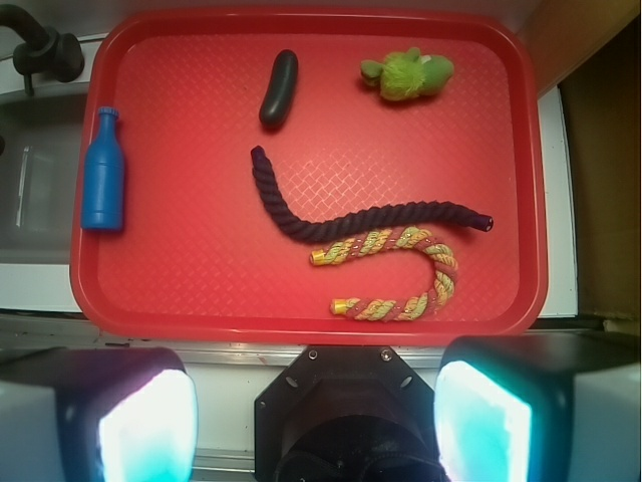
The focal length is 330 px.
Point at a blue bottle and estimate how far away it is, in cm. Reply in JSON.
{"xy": [103, 170], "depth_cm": 27.3}
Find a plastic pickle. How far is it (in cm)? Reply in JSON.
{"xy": [278, 89], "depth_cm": 28.6}
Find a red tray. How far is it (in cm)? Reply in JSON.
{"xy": [300, 327], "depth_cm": 27.5}
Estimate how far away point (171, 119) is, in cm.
30.6
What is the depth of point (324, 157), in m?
0.298
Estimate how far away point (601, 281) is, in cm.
26.4
